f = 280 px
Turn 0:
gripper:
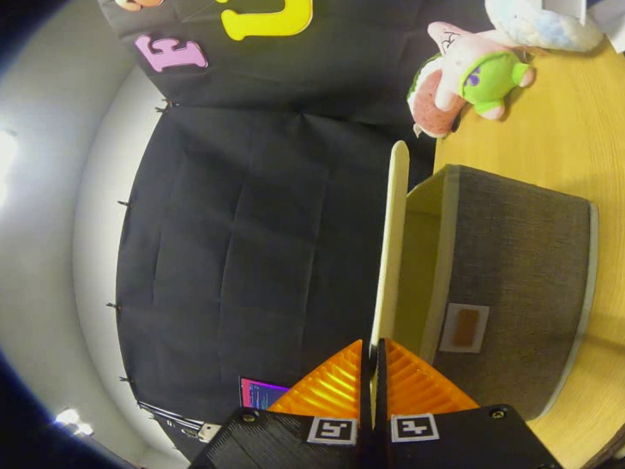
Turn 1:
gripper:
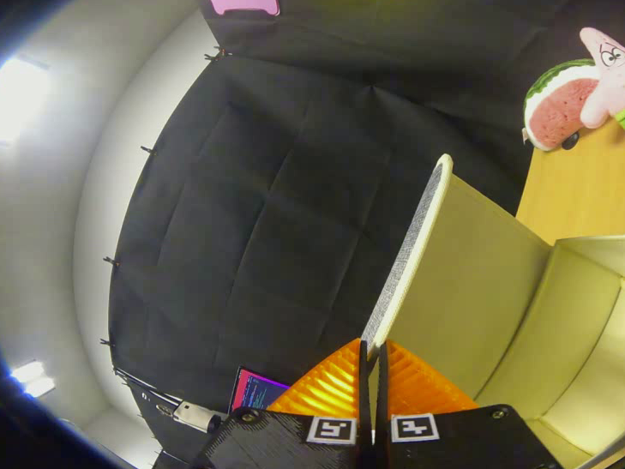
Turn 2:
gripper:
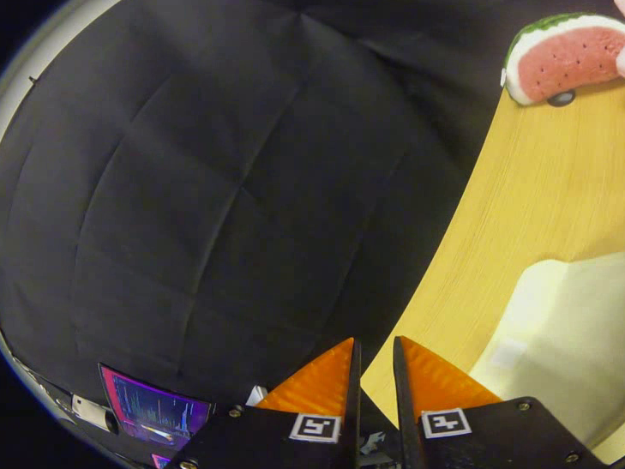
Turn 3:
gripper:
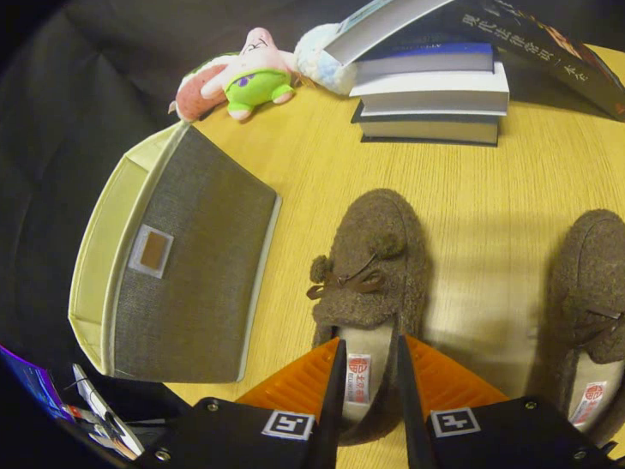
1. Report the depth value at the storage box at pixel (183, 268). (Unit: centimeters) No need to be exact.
24 cm
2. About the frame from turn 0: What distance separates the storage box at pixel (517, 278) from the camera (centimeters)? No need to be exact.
15 cm
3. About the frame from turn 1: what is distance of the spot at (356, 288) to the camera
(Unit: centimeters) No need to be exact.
95 cm
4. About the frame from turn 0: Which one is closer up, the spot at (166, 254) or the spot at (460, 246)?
the spot at (460, 246)
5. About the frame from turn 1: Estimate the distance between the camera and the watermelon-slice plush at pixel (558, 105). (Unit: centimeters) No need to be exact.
30 cm
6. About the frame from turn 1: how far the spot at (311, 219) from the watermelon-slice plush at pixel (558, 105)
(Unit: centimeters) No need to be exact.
83 cm
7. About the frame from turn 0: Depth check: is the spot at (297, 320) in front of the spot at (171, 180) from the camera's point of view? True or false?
true
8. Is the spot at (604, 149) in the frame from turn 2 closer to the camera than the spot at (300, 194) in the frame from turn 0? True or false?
true
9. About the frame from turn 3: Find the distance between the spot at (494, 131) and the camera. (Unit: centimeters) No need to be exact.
22 cm
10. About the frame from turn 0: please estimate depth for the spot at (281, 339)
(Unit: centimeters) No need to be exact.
107 cm
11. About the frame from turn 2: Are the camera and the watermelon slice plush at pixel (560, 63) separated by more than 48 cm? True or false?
false
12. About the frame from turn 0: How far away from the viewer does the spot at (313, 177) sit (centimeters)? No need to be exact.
116 cm
